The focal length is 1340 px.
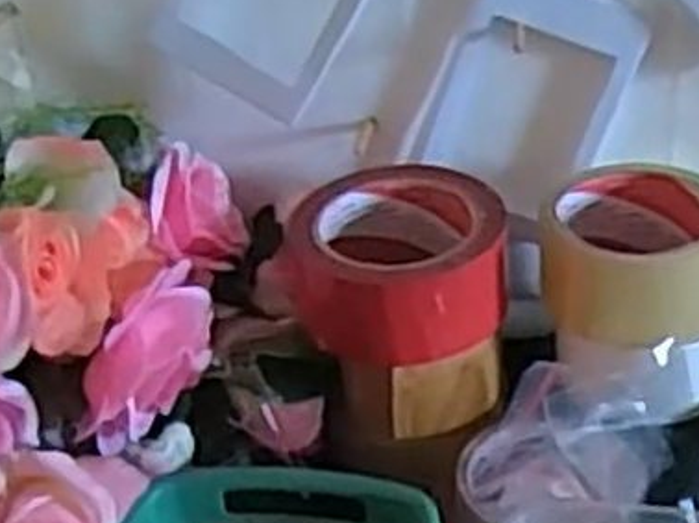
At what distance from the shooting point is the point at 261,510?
632mm

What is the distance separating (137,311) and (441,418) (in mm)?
158

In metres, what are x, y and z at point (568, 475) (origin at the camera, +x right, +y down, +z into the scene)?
(0.100, 0.098, 0.609)

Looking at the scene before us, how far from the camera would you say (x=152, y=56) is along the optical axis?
2.312 ft

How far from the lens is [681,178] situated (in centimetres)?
65.8

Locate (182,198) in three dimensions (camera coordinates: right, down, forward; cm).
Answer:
(-8.3, -3.1, 67.3)

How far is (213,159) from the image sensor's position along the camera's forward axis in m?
0.718

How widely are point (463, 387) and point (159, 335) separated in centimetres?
15.0

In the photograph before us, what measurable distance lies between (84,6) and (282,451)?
25.6 centimetres

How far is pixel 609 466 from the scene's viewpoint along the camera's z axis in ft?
2.049

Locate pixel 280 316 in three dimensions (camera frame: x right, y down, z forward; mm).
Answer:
(-36, 29, 701)

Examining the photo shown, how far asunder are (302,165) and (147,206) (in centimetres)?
11.3

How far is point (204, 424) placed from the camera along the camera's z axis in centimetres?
70.6

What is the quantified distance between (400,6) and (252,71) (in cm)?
8.3

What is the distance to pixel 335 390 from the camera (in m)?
0.679

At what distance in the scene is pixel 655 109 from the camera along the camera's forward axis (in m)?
0.682

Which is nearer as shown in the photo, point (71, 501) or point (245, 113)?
point (71, 501)

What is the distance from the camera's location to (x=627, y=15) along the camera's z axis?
2.151 ft

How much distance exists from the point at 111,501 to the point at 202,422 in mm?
128
